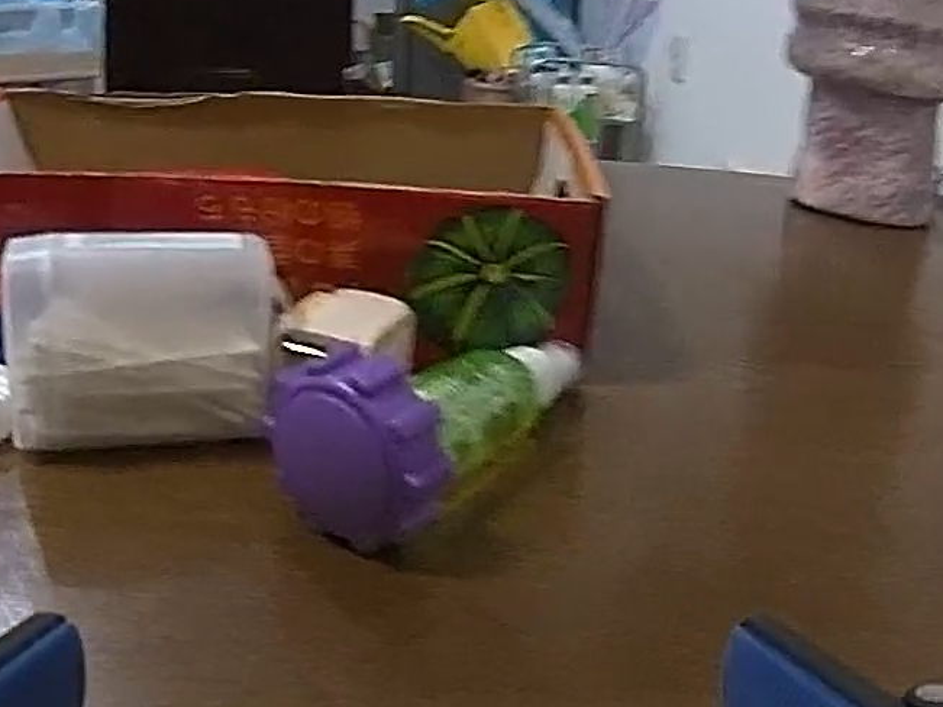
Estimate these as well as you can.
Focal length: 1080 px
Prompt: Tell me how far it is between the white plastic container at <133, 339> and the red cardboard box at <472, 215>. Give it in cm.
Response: Just about 13.0cm.

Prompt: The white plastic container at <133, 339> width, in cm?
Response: Around 8.2cm, I'd say.

